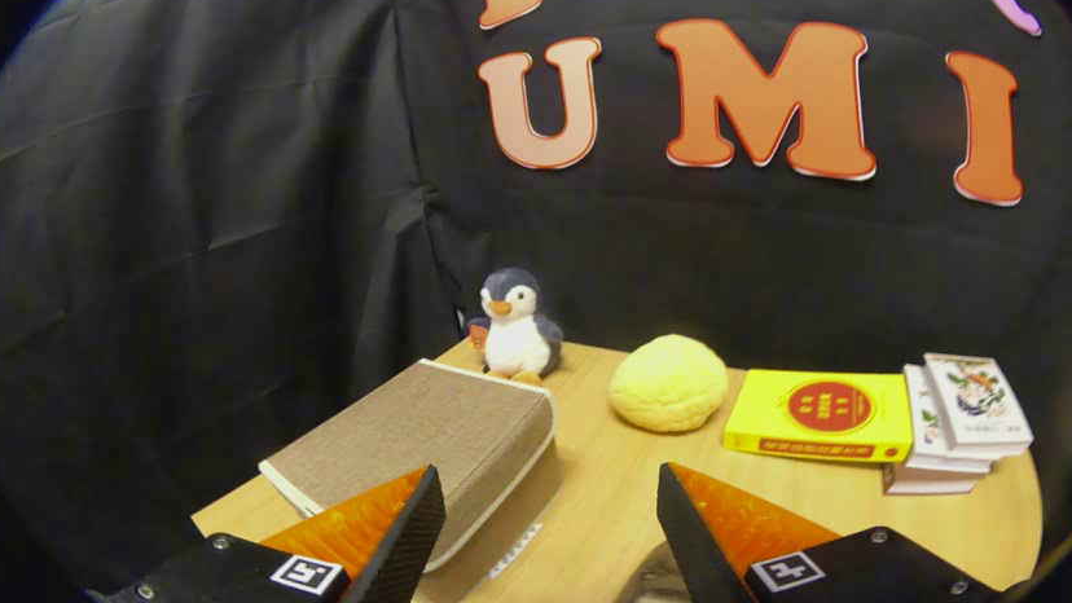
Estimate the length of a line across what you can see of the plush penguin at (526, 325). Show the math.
True span ≈ 12.3 cm
Edges: (489, 321), (560, 329)
Span in pixels = √((560 − 489)² + (329 − 321)²) = 71 px
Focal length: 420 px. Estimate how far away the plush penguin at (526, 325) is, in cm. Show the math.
Distance from the camera = focal length × true span ÷ span in pixels = 420 × 12.3 ÷ 71 = 72.8 cm
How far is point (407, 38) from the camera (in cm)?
95.4
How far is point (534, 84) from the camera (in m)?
0.821
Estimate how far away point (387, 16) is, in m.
0.913
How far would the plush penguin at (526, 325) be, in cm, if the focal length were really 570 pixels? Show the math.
Distance from the camera = focal length × true span ÷ span in pixels = 570 × 12.3 ÷ 71 = 98.7 cm
